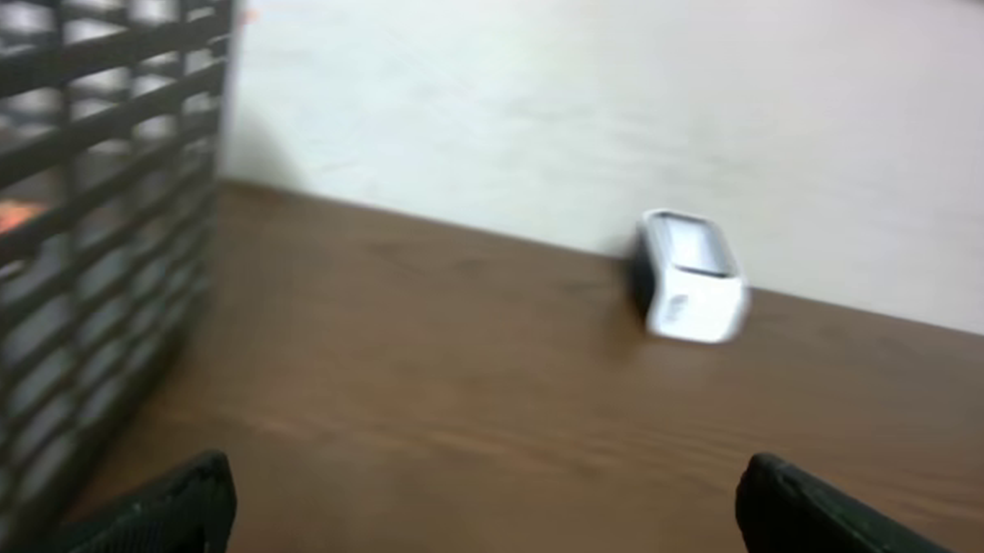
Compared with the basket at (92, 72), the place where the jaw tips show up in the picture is lower.
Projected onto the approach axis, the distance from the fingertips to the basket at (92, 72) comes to 108 mm.
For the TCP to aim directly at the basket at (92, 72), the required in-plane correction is 122 mm to the left and 62 mm up.
